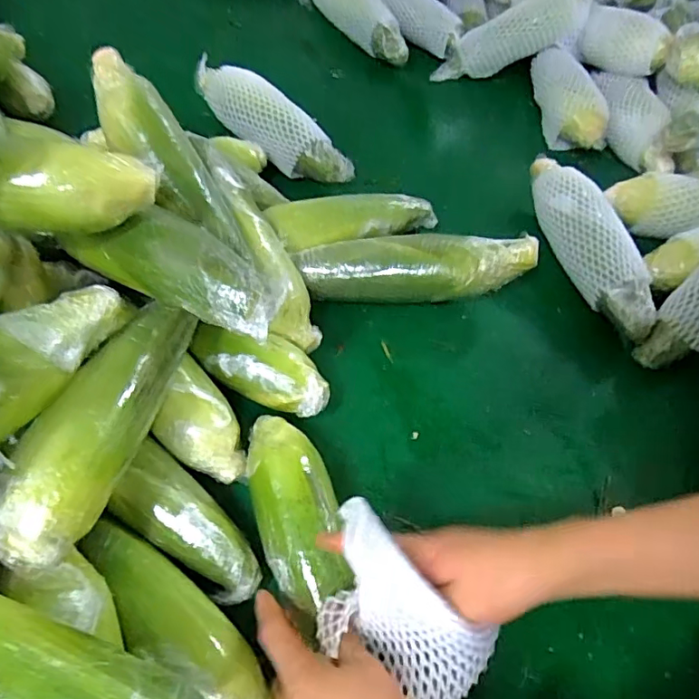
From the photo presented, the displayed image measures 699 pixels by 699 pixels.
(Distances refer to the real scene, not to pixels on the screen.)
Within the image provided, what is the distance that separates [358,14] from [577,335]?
64.6 cm

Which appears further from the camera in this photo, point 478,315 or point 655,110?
point 655,110

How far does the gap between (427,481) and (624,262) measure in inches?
12.42

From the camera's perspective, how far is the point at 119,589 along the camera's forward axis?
36.1 cm

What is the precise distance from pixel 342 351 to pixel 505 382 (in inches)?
6.79

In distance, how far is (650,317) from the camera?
0.544 metres

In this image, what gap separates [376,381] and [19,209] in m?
0.328

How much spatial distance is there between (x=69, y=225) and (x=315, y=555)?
28.8 centimetres

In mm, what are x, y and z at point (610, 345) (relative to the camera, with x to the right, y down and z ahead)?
(295, -5, 601)

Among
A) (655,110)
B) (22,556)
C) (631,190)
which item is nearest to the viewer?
(22,556)

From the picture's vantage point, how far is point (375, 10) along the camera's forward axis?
86.5cm

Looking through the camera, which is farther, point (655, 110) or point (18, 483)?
point (655, 110)

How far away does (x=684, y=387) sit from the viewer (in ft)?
1.888

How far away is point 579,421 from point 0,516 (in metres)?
0.498

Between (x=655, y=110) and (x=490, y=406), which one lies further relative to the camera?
(x=655, y=110)

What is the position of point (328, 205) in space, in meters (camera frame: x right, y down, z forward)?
(-0.024, -0.160, 0.591)

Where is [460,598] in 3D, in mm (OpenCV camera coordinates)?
(71, 159, 340)

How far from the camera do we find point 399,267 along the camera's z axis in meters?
0.547

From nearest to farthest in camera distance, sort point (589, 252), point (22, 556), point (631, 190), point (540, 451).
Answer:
point (22, 556), point (540, 451), point (589, 252), point (631, 190)

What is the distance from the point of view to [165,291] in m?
0.391

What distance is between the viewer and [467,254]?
543mm

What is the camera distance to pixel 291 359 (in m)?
0.471

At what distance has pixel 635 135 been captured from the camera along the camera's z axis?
726 mm
